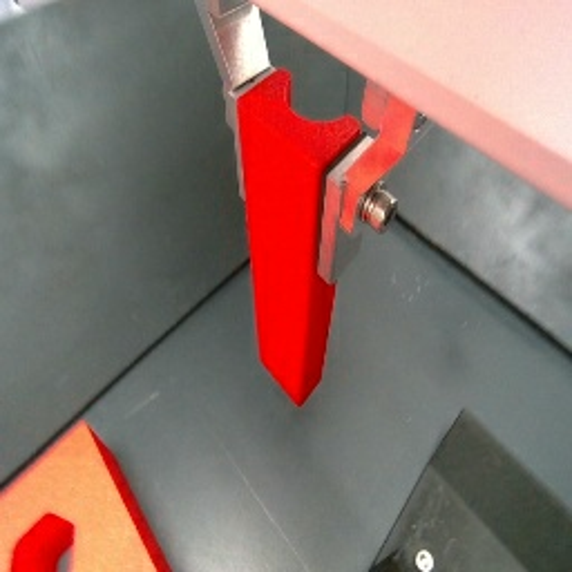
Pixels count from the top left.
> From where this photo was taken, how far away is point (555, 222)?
about 11.8 in
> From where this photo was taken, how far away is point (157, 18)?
about 11.5 in
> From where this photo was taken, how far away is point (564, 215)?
about 11.7 in
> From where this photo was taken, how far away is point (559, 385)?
about 11.4 in
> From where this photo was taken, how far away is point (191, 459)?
about 10.3 in
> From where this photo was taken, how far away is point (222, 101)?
about 12.7 in
